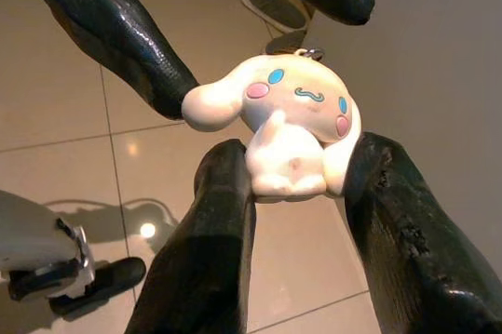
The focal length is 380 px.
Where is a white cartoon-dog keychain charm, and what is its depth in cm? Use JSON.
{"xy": [289, 119], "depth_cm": 8.9}
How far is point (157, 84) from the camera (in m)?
0.099
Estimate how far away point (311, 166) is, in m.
0.088
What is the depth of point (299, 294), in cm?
83.7
